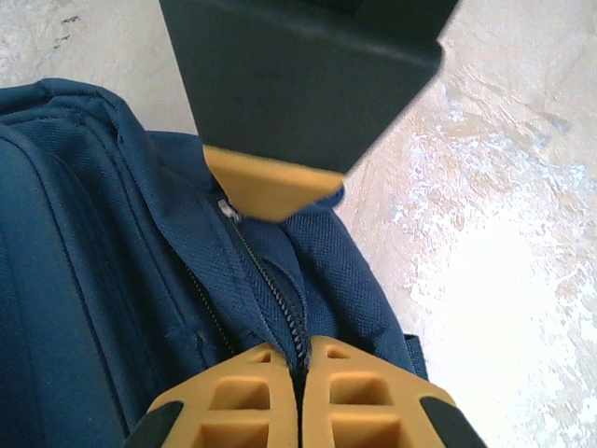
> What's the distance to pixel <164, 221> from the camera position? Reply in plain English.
The depth is 10.8 centimeters.
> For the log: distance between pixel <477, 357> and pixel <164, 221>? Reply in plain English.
Close to 15.8 centimeters.
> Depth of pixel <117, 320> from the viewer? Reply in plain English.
Looks like 11.6 centimeters.
